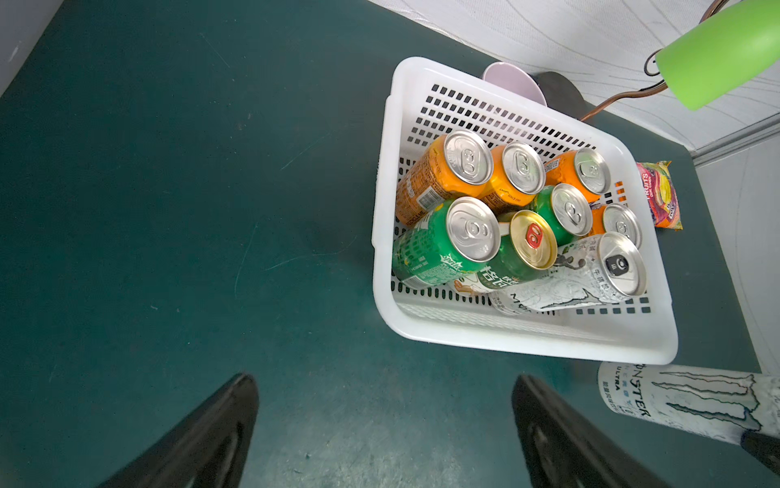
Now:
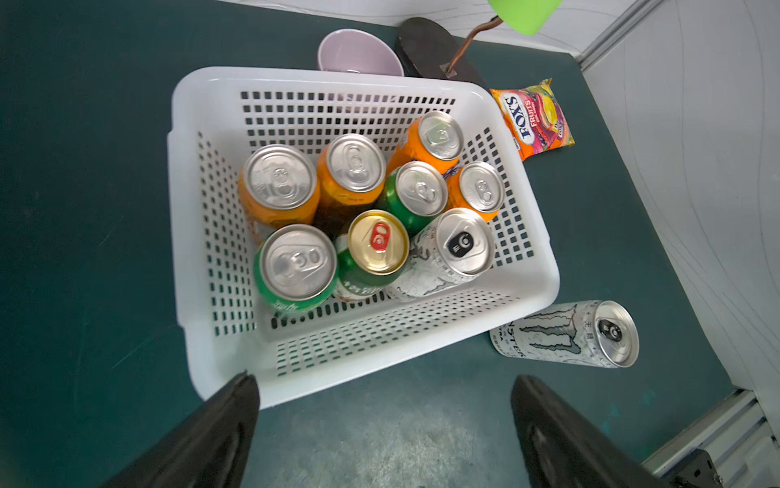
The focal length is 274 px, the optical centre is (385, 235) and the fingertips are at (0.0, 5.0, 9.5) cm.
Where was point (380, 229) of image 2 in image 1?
[534, 229]
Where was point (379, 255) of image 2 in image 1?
[532, 251]
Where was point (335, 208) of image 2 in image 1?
[491, 200]
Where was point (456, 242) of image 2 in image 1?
[613, 261]
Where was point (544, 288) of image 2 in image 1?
[659, 346]
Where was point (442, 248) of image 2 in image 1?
[602, 261]
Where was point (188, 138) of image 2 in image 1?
[399, 105]
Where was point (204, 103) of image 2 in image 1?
[410, 83]
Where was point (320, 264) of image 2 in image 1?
[487, 238]
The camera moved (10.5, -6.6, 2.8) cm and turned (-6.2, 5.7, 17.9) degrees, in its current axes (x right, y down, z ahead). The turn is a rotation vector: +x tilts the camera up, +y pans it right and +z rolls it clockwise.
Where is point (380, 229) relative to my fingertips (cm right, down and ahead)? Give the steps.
In image 1: (534, 229)
Lens distortion: small
With the camera's turn undone = (534, 229) rotated by (6.2, -5.7, -17.9) degrees = (490, 160)
Parallax in x = 490 - 380 = 110 px
Pixels from centre = 490 - 385 = 105 px
Depth = (focal length · move right - pixels from centre · move ahead) / parallax = (274 · 10.5 - 105 · 2.8) / 110 = (2877 - 294) / 110 = 2583 / 110 = 23.5 cm
Right of the camera = (x - centre x) · depth / focal length = (380 - 385) · 23.5 / 274 = -0.4 cm
Down from the camera = (y - centre y) · depth / focal length = (229 - 235) · 23.5 / 274 = -0.5 cm
From the fingertips = (right, down, depth) - fingertips = (-0.4, -0.5, 23.5) - (0.0, 5.0, 9.5) = (-0.4, -5.5, 14.0) cm
Is that point where the fingertips would close? no
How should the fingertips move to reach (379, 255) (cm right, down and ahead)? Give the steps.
In image 1: (532, 251)
Lens distortion: small
With the camera's turn undone = (532, 251) rotated by (6.2, -5.7, -17.9) degrees = (493, 182)
Parallax in x = 493 - 379 = 114 px
Pixels from centre = 493 - 385 = 108 px
Depth = (focal length · move right - pixels from centre · move ahead) / parallax = (274 · 10.5 - 108 · 2.8) / 114 = (2877 - 302.4) / 114 = 2574.6 / 114 = 22.6 cm
Right of the camera = (x - centre x) · depth / focal length = (379 - 385) · 22.6 / 274 = -0.5 cm
Down from the camera = (y - centre y) · depth / focal length = (255 - 235) · 22.6 / 274 = 1.6 cm
From the fingertips = (right, down, depth) - fingertips = (-0.5, 1.6, 22.6) - (0.0, 5.0, 9.5) = (-0.5, -3.4, 13.1) cm
Is that point where the fingertips would close? no
